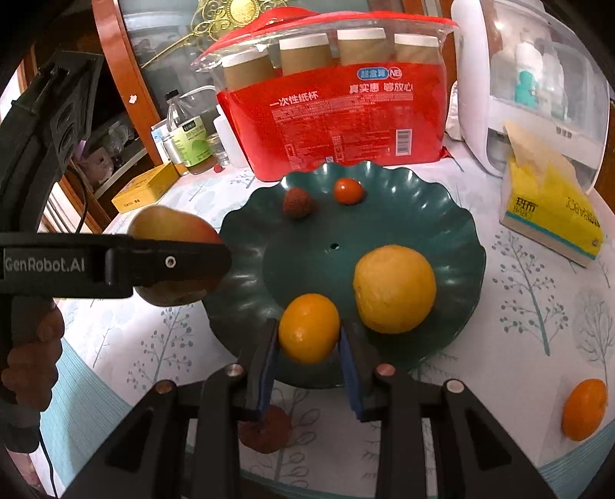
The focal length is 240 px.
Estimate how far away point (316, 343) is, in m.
0.099
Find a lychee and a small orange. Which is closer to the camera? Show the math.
Lychee: at (297, 202), depth ≈ 22.7 cm
Small orange: at (309, 328), depth ≈ 10.0 cm
Depths: 10.0 < 22.7
Closer to the camera: small orange
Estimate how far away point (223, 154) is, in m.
0.413
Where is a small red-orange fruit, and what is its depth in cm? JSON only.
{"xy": [348, 191], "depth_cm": 22.5}
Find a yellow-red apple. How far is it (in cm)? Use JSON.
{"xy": [169, 227], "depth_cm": 10.6}
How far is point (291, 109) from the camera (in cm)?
22.1
